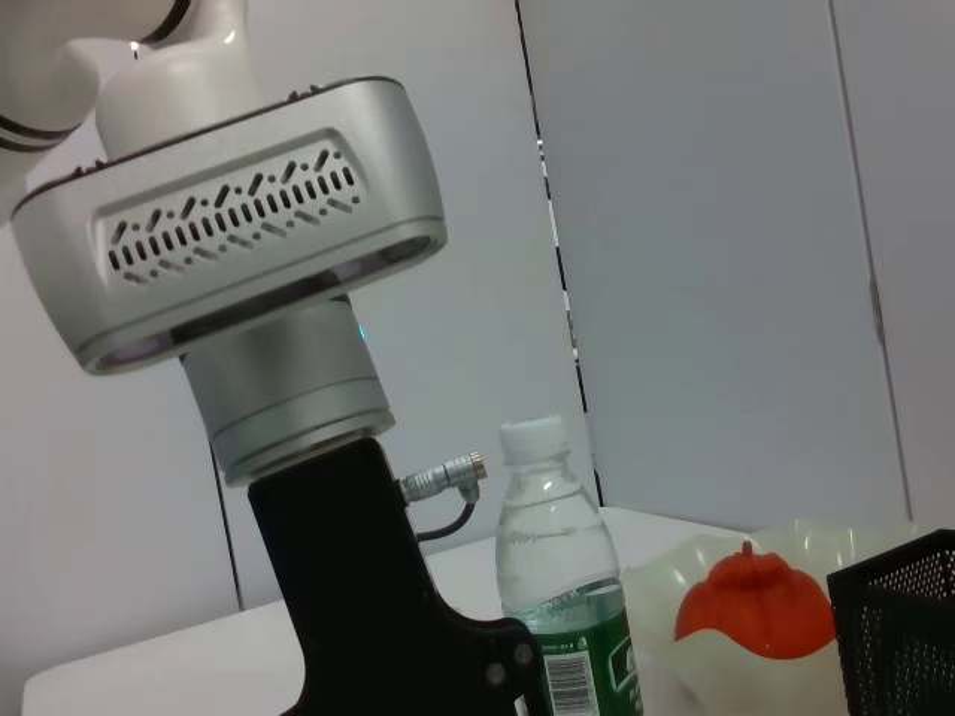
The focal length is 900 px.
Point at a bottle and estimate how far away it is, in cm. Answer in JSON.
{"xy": [558, 570], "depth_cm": 37.4}
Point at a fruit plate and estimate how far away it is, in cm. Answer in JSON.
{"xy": [737, 682], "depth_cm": 44.4}
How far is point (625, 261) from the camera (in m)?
0.908
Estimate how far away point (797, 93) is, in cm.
68.3
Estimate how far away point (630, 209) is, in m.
0.888
